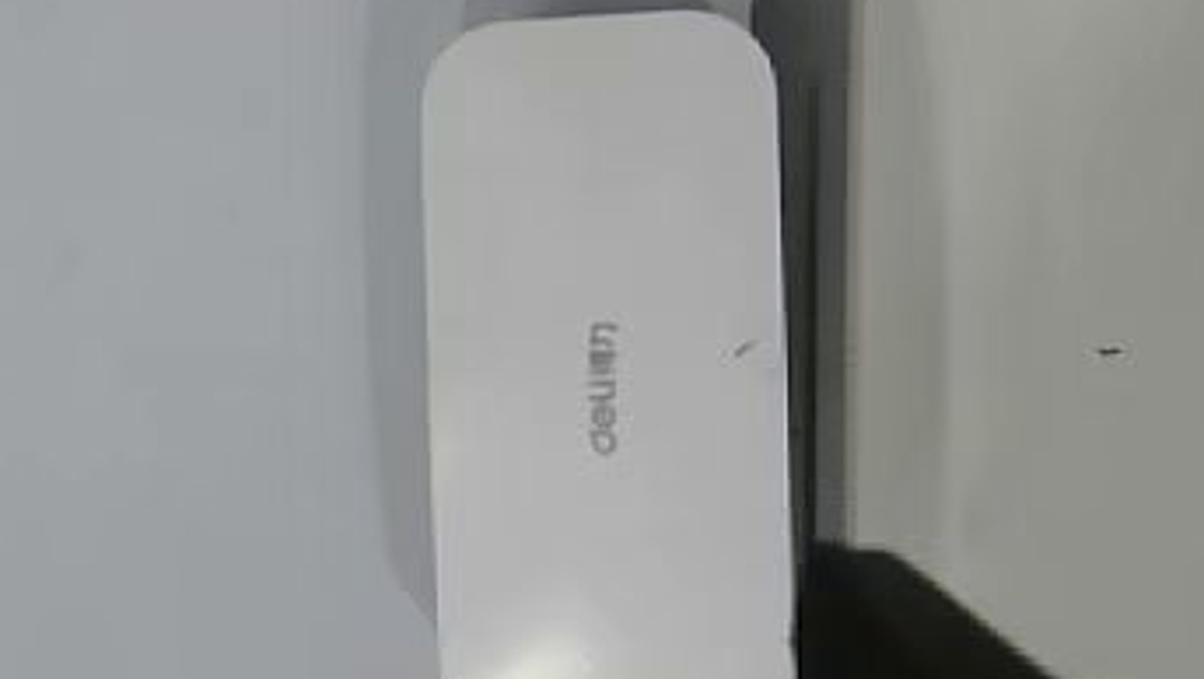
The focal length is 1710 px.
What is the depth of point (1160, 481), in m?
0.317
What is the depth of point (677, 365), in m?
0.314
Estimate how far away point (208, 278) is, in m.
0.343
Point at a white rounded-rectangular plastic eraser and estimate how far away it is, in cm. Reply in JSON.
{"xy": [600, 148], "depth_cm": 31.5}
